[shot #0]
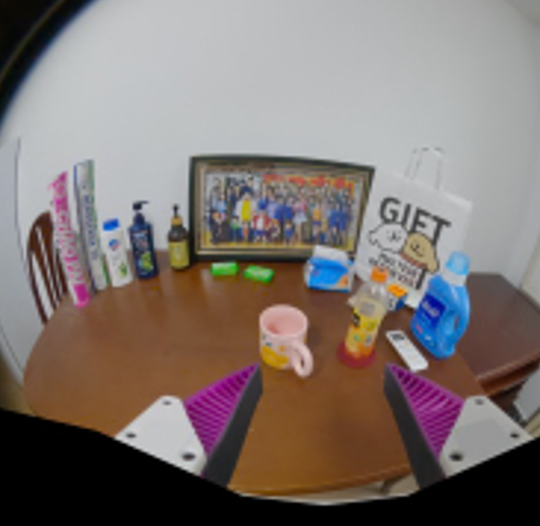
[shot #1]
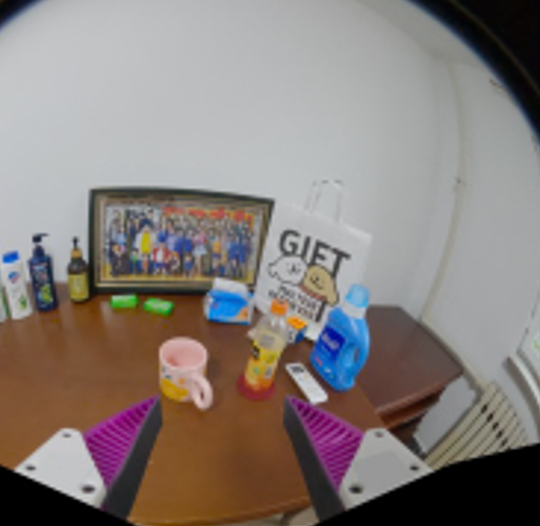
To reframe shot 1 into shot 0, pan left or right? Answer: Left.
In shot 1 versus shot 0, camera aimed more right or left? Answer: Right.
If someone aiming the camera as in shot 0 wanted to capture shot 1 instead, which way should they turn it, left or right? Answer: Right.
